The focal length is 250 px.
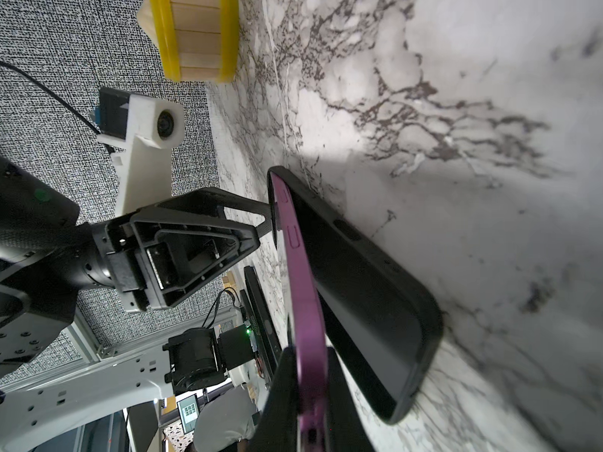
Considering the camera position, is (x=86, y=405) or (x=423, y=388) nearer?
(x=423, y=388)

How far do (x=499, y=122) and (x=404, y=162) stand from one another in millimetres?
31

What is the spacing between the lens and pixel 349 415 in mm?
63

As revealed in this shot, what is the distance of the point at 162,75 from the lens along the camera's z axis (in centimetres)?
50.9

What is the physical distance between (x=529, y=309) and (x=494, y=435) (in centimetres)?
4.5

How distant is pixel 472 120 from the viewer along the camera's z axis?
63 mm

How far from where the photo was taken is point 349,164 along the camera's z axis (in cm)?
11.6

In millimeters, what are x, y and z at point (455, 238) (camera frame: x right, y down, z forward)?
(47, 3, 74)

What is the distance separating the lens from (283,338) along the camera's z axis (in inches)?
12.41

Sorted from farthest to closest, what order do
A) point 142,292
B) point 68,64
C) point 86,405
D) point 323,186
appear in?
point 68,64 > point 86,405 > point 142,292 > point 323,186

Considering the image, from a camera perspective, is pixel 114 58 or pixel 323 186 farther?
pixel 114 58

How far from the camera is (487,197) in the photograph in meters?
0.063

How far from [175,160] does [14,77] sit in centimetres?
26.0

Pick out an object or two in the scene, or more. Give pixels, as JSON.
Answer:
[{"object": "phone case", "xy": [372, 297]}]

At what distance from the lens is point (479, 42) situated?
57 mm

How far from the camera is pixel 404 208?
3.55 inches

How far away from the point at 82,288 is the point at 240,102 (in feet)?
0.740

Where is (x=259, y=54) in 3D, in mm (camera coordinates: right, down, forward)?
(-32, -123, 191)
